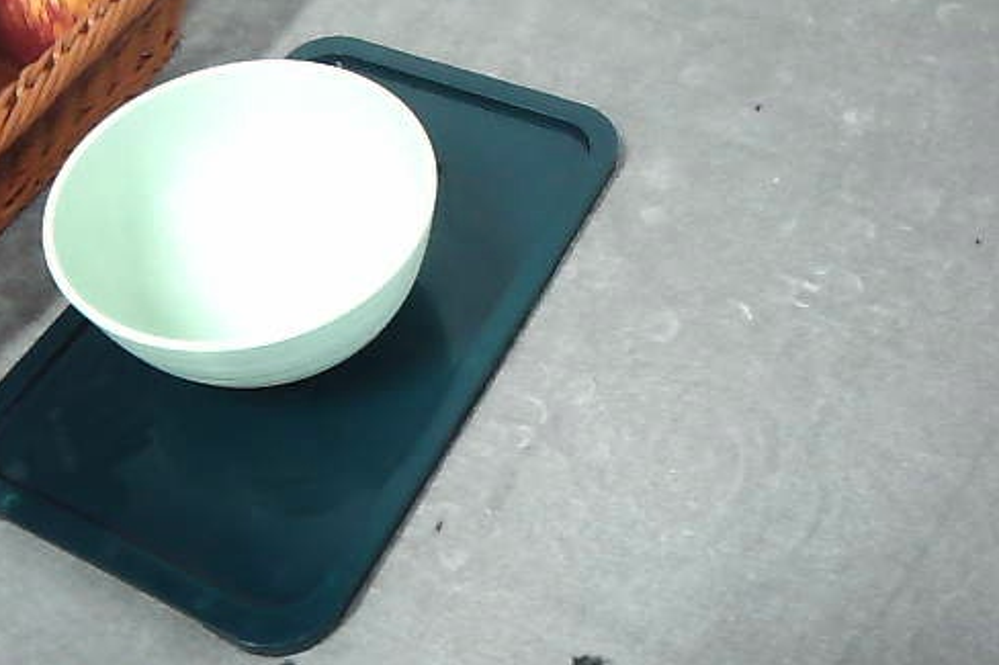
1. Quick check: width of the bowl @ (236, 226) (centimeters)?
12.9 centimeters
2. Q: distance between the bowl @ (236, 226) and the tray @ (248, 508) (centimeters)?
11.8 centimeters
